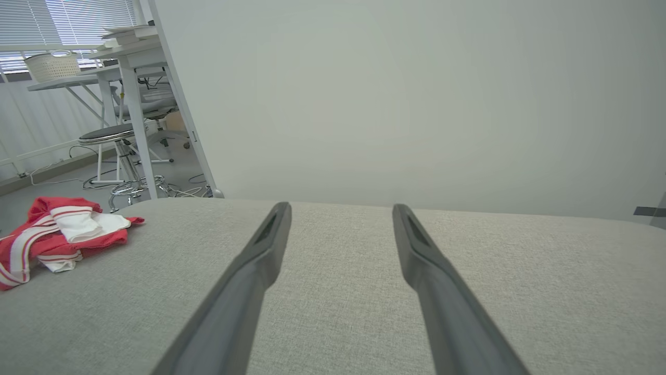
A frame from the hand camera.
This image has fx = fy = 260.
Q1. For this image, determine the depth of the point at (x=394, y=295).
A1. ~0.273 metres

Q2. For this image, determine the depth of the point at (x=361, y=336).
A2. ~0.235 metres

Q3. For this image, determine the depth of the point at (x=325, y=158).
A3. ~0.706 metres

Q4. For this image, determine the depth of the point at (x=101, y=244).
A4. ~0.393 metres

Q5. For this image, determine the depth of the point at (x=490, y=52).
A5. ~0.474 metres

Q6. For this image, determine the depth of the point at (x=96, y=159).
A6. ~2.572 metres

